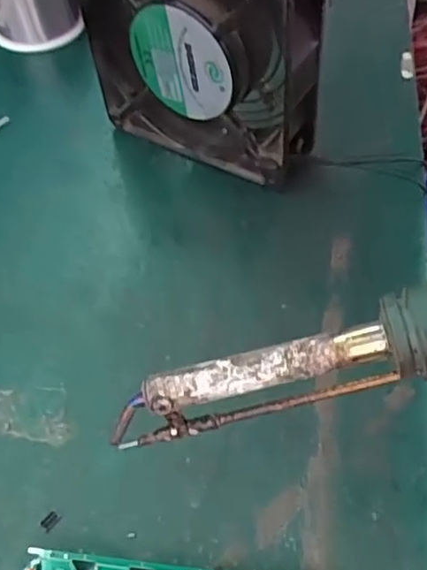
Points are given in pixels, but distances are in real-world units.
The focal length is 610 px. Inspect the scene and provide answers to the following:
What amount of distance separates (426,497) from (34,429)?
166 millimetres

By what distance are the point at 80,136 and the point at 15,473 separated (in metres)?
0.214

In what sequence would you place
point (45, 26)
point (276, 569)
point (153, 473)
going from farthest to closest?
point (45, 26) > point (153, 473) > point (276, 569)

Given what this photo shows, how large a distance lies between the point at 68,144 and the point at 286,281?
168 millimetres

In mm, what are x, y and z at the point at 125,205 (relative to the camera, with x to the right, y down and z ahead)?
(-48, -44, 346)

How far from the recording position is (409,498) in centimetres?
23.5

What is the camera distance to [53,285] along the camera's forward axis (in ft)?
1.016

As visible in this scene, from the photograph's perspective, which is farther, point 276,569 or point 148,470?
point 148,470

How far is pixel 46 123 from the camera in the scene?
39.5cm

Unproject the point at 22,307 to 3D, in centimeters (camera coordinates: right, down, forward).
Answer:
(-9.3, 1.1, 30.3)

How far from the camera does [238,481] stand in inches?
9.67

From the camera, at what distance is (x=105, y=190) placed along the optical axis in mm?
355

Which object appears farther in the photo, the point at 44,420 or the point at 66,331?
the point at 66,331

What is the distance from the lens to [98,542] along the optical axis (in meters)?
0.234

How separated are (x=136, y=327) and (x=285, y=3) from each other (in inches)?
6.09

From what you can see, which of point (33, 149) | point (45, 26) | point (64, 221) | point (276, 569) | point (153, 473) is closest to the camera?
point (276, 569)

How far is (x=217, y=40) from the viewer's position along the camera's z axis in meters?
0.289

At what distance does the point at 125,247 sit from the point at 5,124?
13.4 cm

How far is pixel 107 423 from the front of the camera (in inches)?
10.35

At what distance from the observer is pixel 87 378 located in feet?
0.908

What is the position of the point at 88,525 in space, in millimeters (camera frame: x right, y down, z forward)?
(-49, 95, 238)

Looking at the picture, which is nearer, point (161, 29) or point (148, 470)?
point (148, 470)

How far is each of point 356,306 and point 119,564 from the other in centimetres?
15.9
